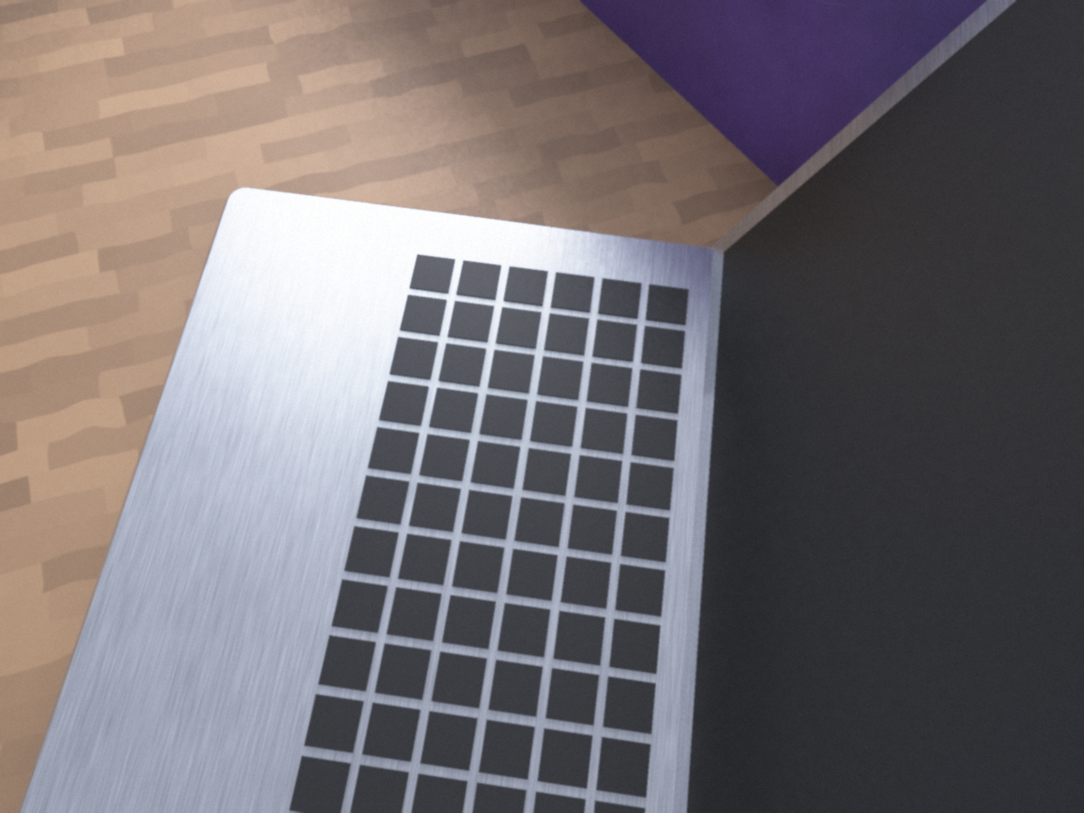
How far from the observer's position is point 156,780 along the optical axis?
26.4cm

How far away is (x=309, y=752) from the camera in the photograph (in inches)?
10.55

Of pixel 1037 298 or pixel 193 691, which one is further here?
pixel 193 691

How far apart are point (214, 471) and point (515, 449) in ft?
0.36

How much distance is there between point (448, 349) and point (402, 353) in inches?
0.70

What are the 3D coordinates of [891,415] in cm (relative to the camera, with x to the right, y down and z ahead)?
(9.0, 0.2, 21.5)

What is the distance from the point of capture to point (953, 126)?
0.22 metres

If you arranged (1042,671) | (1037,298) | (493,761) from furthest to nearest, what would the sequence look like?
(493,761) → (1037,298) → (1042,671)

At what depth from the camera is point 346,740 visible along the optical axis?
269mm

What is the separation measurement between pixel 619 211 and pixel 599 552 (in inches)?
6.05

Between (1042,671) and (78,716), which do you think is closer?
(1042,671)

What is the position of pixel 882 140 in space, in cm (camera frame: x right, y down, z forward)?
(10.2, -8.0, 25.0)

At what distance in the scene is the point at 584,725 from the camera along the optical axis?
273 millimetres

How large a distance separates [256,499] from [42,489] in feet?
0.28

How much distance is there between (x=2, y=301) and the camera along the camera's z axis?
34.1 centimetres

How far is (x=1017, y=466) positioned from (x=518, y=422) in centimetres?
17.4

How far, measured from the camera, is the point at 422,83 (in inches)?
15.26

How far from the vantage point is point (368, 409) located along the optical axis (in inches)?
12.32

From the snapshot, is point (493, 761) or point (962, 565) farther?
point (493, 761)

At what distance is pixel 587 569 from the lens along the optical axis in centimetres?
29.1

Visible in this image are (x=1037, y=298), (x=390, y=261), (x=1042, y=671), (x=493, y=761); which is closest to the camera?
(x=1042, y=671)

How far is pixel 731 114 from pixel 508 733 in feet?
0.89

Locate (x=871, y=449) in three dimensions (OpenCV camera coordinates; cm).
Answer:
(8.7, 1.1, 21.9)
